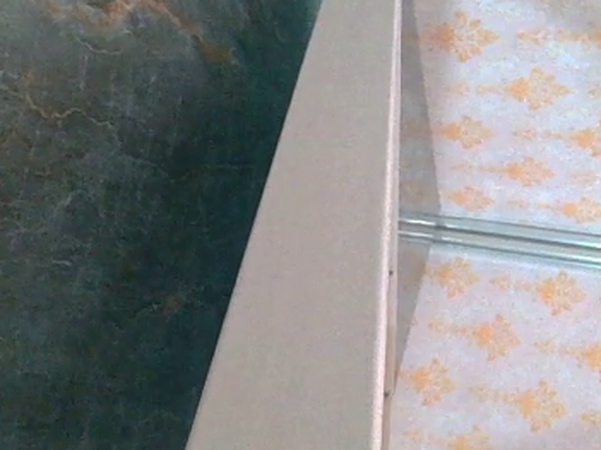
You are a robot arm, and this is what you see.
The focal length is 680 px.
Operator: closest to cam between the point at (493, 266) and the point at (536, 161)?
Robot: point at (536, 161)
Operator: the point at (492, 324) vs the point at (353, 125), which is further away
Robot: point at (492, 324)
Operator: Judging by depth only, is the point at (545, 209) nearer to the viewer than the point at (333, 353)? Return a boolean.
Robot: false
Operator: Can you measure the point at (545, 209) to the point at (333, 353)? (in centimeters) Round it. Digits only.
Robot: 78
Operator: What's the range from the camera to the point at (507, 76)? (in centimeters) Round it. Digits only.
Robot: 64
